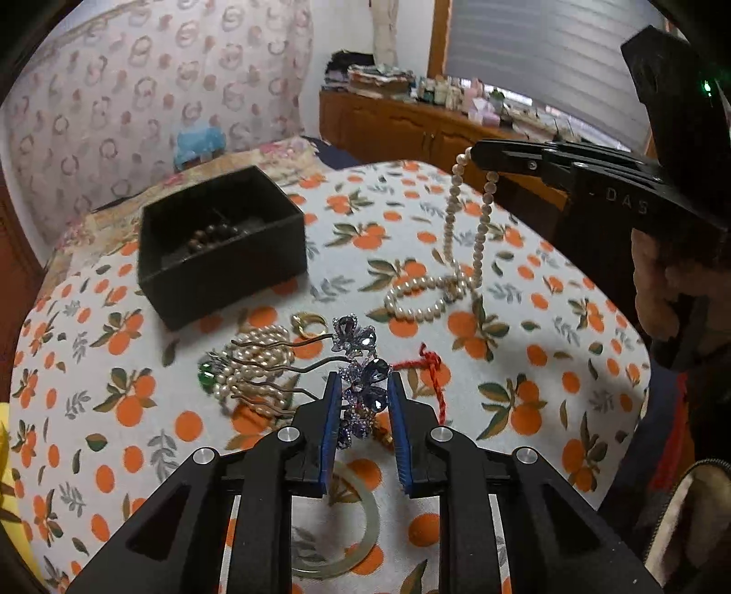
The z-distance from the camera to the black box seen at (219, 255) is seventeen centimetres.
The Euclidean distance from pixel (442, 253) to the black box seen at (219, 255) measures twenty centimetres.
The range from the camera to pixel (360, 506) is twelve centimetres.
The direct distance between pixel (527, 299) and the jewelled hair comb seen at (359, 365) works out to twenty centimetres.
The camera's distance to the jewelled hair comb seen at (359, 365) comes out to twelve centimetres.
